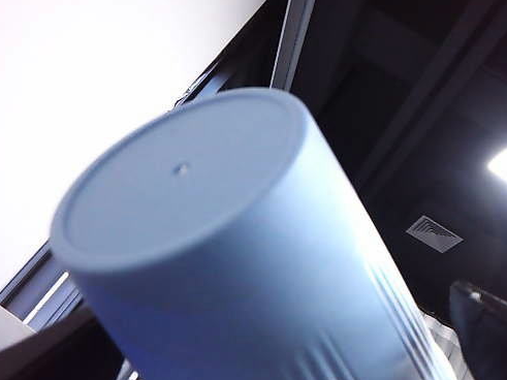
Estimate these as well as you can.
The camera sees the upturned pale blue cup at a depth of 3 inches.
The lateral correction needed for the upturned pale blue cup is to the left.
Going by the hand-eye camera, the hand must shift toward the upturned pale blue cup up.
